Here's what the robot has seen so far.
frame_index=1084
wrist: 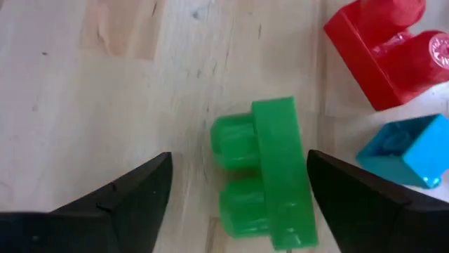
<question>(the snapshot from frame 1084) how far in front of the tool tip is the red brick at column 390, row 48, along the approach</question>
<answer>The red brick at column 390, row 48 is 0.035 m ahead.</answer>
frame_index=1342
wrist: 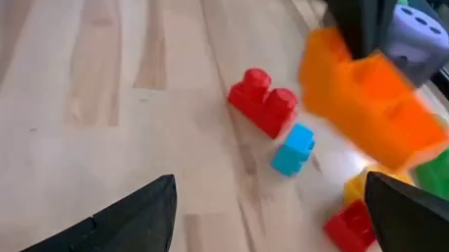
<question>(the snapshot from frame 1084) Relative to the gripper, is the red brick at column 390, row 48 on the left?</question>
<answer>No.</answer>
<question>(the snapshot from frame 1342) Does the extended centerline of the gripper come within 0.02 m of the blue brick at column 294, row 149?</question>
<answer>No.</answer>
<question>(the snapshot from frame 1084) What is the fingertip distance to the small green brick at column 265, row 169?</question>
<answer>0.013 m.</answer>
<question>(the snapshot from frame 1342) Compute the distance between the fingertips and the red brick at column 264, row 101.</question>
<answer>It's 0.203 m.</answer>
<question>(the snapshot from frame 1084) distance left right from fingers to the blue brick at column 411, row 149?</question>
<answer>0.078 m to the right to line up with the blue brick at column 411, row 149.</answer>
